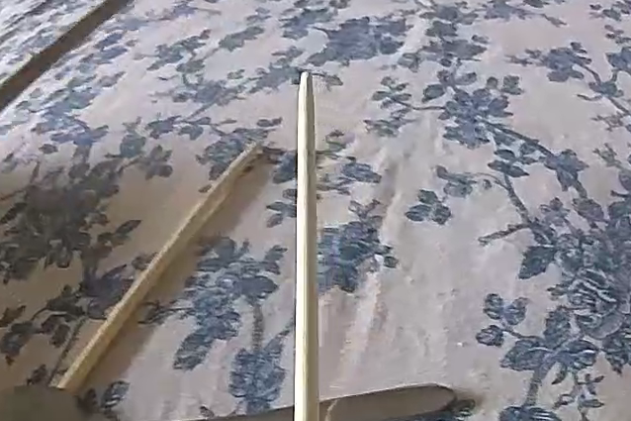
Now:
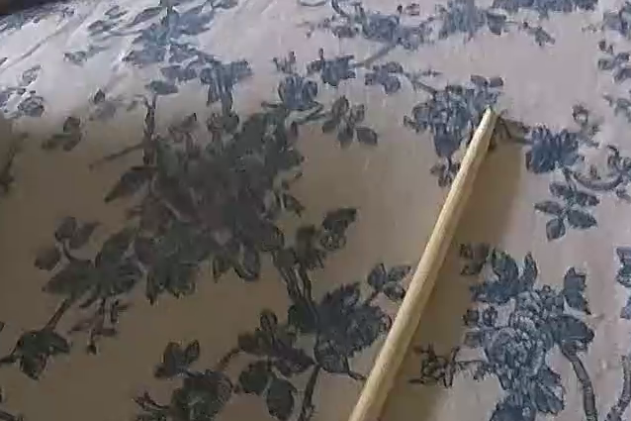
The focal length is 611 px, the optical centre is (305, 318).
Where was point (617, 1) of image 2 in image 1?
[421, 42]
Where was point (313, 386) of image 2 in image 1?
[79, 327]
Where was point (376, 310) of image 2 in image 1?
[131, 281]
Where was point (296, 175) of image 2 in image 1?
[111, 201]
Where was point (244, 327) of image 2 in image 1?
[52, 295]
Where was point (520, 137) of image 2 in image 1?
[276, 159]
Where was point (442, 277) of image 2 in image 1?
[178, 258]
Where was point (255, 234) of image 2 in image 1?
[74, 239]
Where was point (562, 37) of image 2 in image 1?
[351, 79]
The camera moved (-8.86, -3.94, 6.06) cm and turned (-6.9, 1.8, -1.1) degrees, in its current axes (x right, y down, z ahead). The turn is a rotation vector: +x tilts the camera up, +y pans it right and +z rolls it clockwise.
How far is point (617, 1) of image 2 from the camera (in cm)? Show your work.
Same point in image 1: (421, 42)
Lens distortion: too large to triangulate
Depth: about 23.2 cm
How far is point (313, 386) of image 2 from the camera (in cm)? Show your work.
Same point in image 1: (79, 327)
Lens distortion: too large to triangulate
Depth: about 14.4 cm
